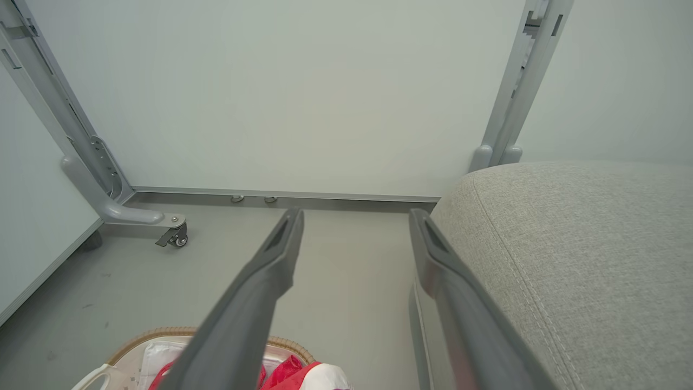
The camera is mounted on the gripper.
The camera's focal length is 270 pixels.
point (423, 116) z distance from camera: 58.1 cm
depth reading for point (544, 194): 28.8 cm
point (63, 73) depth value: 55.5 cm
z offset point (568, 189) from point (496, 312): 22.3 cm
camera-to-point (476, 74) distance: 52.2 cm
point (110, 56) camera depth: 53.4 cm
